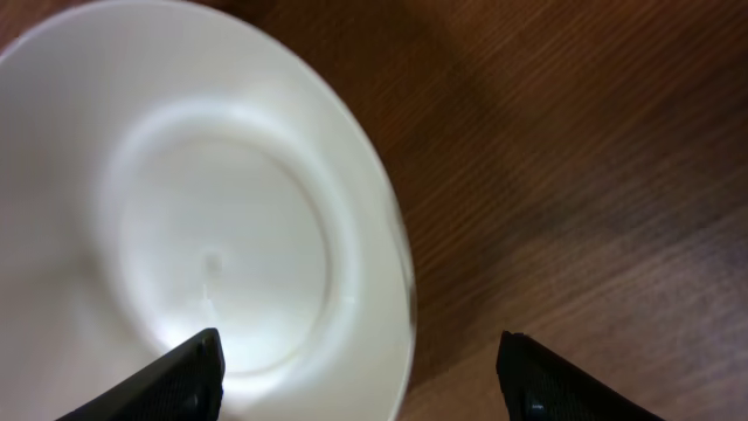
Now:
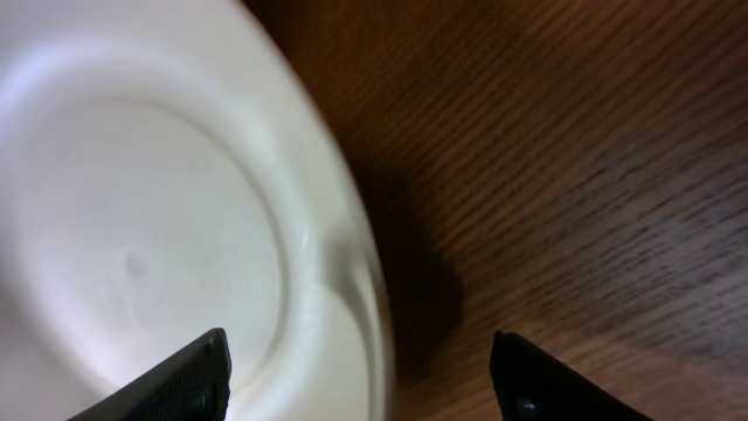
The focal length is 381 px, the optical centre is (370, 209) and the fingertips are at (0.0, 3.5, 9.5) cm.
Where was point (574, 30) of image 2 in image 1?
[529, 103]
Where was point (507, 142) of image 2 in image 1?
[488, 174]
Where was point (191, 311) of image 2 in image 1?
[250, 303]
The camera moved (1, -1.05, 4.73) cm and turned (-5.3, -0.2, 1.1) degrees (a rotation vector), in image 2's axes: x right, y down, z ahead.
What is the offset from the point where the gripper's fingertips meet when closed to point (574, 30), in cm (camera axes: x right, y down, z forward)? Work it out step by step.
Match in image 1: (529, 103)
Lens distortion: small
Corrected for the turn = (529, 103) rotated by (5.3, 0.2, -1.1) degrees = (533, 61)
Disparity in x = 533 − 574 = -41 px
Pixels from centre = 533 − 370 = 163 px
Depth = (focal length × move right − pixels from centre × move ahead) / disparity = (381 × 1 − 163 × 4.73) / (-41) = (381 − 770.99) / (-41) = -389.99 / (-41) = 9.5 cm
Right of the camera = (x − centre x) × depth / focal length = (574 − 370) × 9.5 / 381 = 5.1 cm
Down from the camera = (y − centre y) × depth / focal length = (30 − 209) × 9.5 / 381 = -4.5 cm
From the fingertips = (right, down, depth) − fingertips = (5.1, -4.5, 9.5) − (0.0, 3.5, 9.5) = (5.1, -8.0, 0.0) cm
Would closing now pinch that exact spot? no
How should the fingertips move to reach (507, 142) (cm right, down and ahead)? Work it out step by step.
Match in image 1: (488, 174)
Lens distortion: small
Corrected for the turn = (488, 174) rotated by (5.3, 0.2, -1.1) degrees = (490, 136)
Disparity in x = 490 − 507 = -17 px
Pixels from centre = 490 − 370 = 120 px
Depth = (focal length × move right − pixels from centre × move ahead) / disparity = (381 × 1 − 120 × 4.73) / (-17) = (381 − 567.6) / (-17) = -186.6 / (-17) = 11.0 cm
Right of the camera = (x − centre x) × depth / focal length = (507 − 370) × 11.0 / 381 = 4.0 cm
Down from the camera = (y − centre y) × depth / focal length = (142 − 209) × 11.0 / 381 = -1.9 cm
From the fingertips = (right, down, depth) − fingertips = (4.0, -1.9, 11.0) − (0.0, 3.5, 9.5) = (4.0, -5.4, 1.5) cm
Would closing now pinch that exact spot? no
